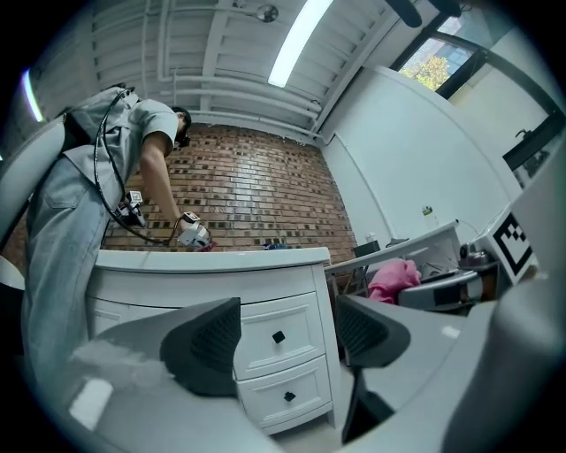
> How far is the spot at (x=379, y=136) from me, looking through this camera, in cm? Leave out the unit.
104.2
> Give an estimate of the distance between the spot at (x=379, y=136) and the spot at (x=273, y=319). (in cm) Leave out the unit.
171.9
> How much distance separates the camera from the spot at (x=273, y=319), in cm? Leave out the unit.
34.6
